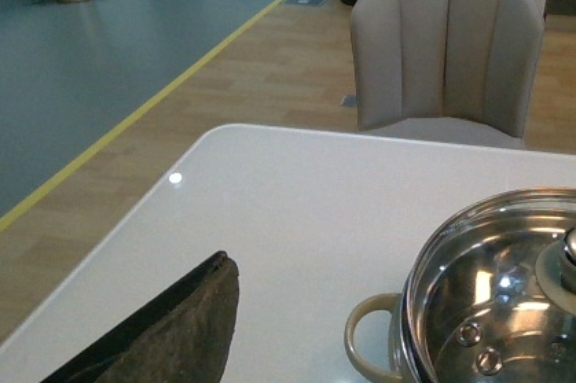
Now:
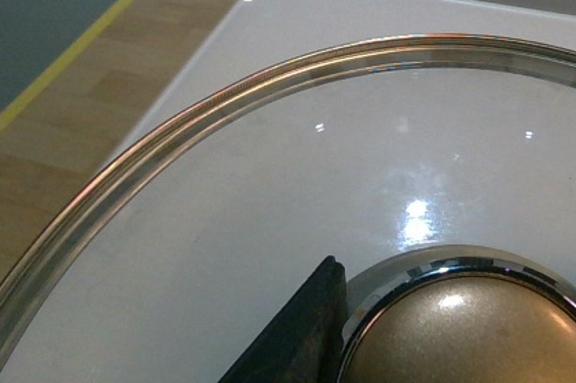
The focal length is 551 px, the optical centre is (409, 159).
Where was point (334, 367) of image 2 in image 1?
on the gripper
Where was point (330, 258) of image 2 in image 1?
on the gripper
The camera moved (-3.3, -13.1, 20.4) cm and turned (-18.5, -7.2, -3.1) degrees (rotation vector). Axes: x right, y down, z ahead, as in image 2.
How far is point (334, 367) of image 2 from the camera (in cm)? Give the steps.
Match in image 1: it moves with the camera, so can't triangulate
Estimated depth: about 7.8 cm
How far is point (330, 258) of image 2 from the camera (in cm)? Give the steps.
Match in image 1: it moves with the camera, so can't triangulate
Estimated depth: about 9.2 cm
